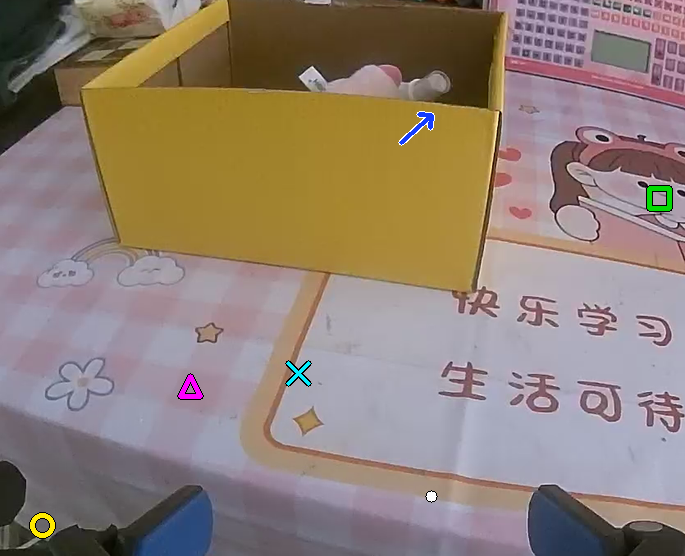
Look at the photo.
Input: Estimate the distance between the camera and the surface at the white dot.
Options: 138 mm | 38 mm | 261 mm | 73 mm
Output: 261 mm
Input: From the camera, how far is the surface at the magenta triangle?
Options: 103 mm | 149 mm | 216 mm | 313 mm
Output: 313 mm
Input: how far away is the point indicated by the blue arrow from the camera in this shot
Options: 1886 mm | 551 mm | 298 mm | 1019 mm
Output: 298 mm
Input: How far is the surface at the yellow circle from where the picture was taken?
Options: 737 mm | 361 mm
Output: 361 mm
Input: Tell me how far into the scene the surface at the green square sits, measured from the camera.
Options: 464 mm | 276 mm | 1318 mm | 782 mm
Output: 464 mm
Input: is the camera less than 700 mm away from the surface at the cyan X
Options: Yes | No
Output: Yes
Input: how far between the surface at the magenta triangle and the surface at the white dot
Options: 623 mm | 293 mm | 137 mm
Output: 137 mm
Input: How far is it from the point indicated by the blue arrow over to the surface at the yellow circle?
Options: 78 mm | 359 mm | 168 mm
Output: 359 mm
